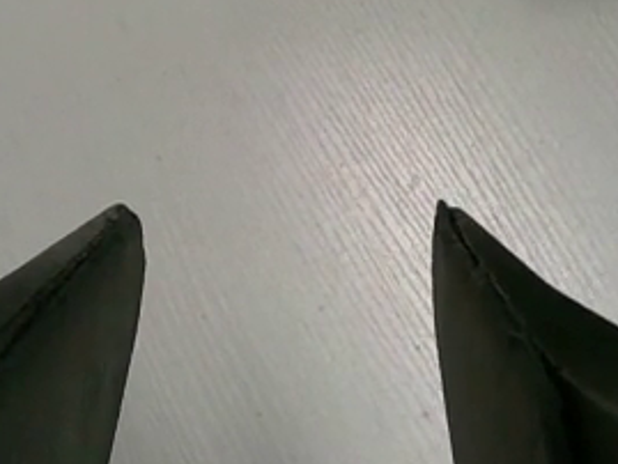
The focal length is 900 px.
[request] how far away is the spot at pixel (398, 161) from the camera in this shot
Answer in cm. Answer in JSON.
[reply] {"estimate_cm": 35.2}
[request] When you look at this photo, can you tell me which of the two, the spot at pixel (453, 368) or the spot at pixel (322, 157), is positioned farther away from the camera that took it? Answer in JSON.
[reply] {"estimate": "spot at pixel (322, 157)"}
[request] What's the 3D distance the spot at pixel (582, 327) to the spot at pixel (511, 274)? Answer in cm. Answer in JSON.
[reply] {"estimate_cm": 2.0}
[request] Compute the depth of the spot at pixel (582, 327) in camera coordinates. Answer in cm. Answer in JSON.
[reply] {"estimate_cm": 9.6}
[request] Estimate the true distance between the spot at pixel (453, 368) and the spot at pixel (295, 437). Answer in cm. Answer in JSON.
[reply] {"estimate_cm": 20.9}
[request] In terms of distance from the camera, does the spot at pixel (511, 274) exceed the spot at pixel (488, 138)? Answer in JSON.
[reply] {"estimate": false}
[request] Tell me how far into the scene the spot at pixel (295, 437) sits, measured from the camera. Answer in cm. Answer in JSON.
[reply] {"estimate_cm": 33.3}
